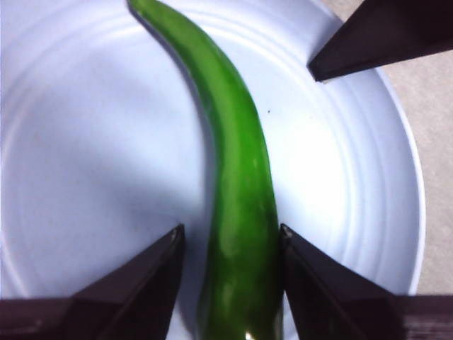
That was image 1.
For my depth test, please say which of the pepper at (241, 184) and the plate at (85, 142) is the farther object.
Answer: plate
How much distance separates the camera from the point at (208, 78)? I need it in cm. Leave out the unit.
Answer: 14.2
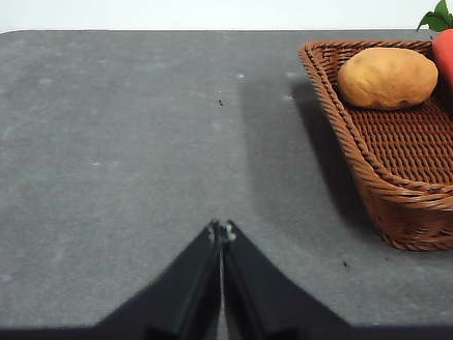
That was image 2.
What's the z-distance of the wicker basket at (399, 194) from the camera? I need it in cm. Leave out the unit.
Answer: 27.1
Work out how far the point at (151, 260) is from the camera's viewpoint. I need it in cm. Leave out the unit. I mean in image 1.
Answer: 9.9
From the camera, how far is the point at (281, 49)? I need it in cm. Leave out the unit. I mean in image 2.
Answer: 67.3
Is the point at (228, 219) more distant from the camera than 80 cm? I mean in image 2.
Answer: no
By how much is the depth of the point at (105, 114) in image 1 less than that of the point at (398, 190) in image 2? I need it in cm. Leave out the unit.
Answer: 12.2
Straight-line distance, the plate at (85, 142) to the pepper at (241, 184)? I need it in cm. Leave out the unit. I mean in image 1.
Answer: 7.5
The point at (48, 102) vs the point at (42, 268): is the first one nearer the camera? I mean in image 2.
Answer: no
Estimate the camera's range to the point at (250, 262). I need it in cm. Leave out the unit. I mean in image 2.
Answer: 10.5
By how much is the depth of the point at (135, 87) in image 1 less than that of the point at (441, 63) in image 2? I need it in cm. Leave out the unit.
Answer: 32.0
